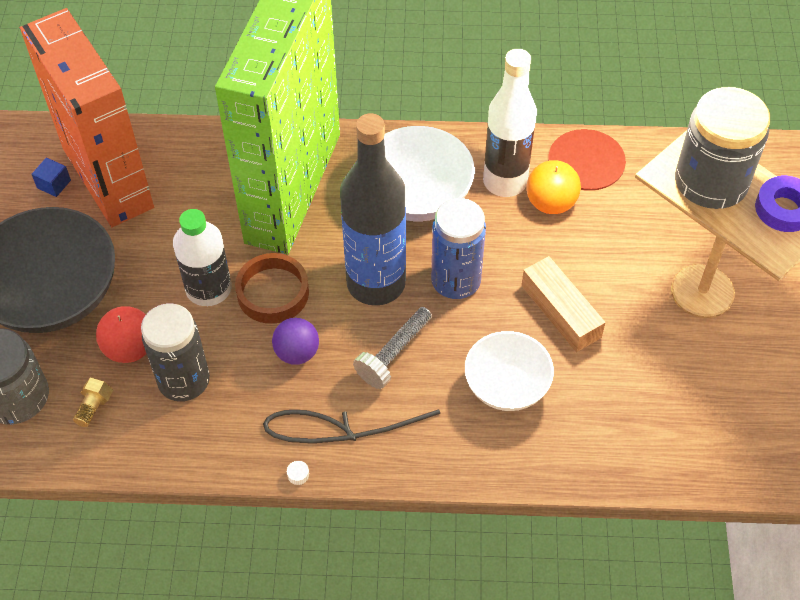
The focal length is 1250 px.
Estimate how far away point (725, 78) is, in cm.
289.3
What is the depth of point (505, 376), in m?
1.51
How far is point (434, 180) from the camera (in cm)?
167.4
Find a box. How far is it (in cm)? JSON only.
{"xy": [279, 116], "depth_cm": 142.5}
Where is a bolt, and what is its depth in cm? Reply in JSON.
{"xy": [92, 400], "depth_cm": 147.0}
